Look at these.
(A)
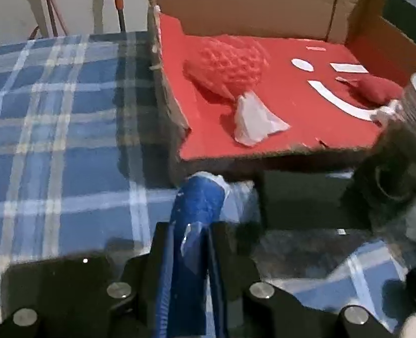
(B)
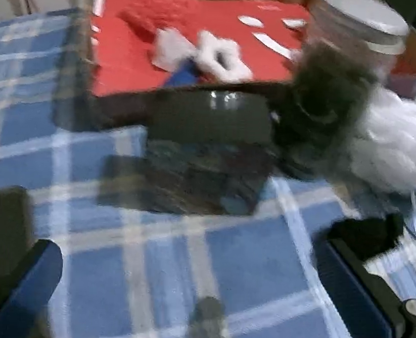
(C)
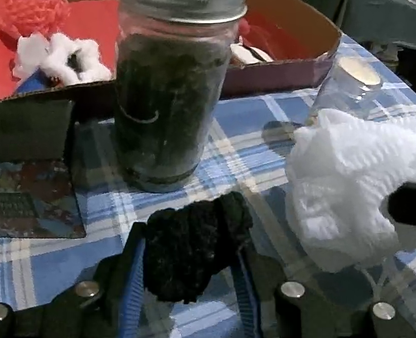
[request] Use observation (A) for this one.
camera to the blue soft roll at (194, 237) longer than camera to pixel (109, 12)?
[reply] nope
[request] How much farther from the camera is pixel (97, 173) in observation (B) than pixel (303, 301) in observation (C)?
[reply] 13.0 centimetres
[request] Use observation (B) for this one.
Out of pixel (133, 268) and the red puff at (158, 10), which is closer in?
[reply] pixel (133, 268)
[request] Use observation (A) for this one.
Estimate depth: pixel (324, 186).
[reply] roughly 17.2 centimetres
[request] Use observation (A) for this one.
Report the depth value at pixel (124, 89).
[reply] roughly 31.1 centimetres
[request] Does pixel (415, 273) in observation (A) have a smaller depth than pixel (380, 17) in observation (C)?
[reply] yep
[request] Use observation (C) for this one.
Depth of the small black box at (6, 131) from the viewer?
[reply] roughly 11.7 centimetres
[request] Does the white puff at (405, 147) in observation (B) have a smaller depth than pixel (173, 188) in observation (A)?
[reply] yep
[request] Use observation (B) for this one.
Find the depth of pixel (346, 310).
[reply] roughly 8.3 centimetres
